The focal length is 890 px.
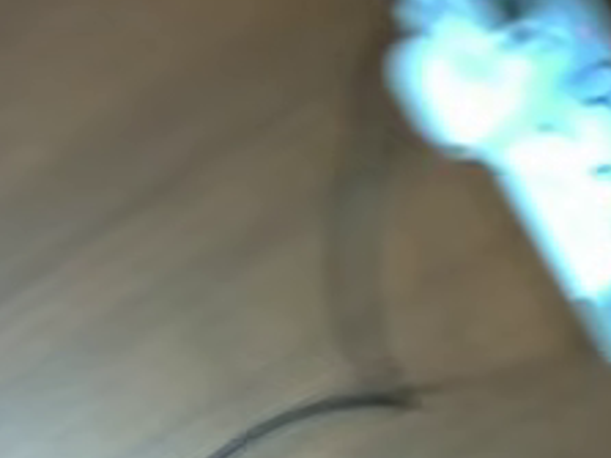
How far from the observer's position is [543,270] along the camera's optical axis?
0.37m

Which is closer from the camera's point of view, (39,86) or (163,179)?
(163,179)

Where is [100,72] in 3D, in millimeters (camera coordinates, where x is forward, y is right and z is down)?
(464, -100, -76)

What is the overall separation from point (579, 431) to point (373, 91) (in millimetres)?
176

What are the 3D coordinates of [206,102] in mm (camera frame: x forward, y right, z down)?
(440, -45, -59)

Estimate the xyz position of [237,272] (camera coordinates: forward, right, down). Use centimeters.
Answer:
(41.9, -3.0, 2.1)

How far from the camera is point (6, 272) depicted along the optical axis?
18.28 inches

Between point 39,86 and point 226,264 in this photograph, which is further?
point 39,86

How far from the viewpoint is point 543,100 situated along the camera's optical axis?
13.23 inches

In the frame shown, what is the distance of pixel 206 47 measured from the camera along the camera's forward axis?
0.45 m

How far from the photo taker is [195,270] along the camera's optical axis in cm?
42.7

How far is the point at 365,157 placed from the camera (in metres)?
0.41

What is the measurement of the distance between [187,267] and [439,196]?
12.4 cm

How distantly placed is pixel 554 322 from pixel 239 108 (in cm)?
17.9

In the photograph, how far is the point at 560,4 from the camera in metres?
0.33

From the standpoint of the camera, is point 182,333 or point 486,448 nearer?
point 486,448

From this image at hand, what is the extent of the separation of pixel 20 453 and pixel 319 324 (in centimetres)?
16.5

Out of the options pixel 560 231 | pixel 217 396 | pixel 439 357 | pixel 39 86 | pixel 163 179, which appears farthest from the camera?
pixel 39 86

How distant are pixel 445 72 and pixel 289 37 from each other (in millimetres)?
114

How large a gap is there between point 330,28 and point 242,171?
0.254 ft

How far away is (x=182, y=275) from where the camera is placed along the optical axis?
42.9 cm

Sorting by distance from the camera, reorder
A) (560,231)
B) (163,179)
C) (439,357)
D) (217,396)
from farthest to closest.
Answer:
(163,179)
(217,396)
(439,357)
(560,231)

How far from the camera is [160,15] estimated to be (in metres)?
0.46
